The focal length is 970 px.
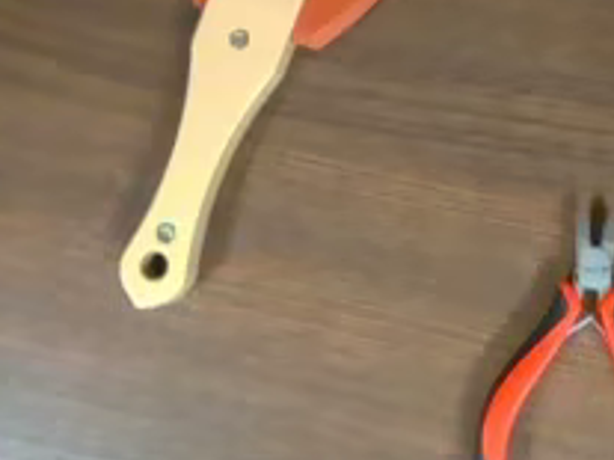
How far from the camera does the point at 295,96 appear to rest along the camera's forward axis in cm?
37.0

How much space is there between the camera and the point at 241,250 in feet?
1.231

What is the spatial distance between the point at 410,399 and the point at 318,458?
4.1 cm

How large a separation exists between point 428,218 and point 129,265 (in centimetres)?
11.1

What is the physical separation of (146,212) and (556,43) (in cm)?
16.4

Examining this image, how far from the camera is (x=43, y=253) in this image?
0.393 meters

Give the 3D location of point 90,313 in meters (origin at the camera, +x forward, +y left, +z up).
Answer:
(0.388, 0.081, -0.031)

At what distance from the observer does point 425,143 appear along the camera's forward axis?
360 mm

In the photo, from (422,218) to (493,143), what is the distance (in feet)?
0.126

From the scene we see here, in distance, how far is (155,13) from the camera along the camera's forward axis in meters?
0.382

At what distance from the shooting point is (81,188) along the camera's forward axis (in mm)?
389

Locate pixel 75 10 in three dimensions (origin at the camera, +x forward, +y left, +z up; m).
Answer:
(0.389, 0.090, 0.087)

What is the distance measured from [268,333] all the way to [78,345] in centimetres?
7.4

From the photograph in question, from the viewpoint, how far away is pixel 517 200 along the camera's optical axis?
0.352m

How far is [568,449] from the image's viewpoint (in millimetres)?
349

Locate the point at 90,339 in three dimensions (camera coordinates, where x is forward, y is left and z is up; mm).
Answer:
(388, 81, -41)

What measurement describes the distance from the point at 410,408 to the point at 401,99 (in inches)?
4.52

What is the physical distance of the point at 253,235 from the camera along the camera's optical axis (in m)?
0.374
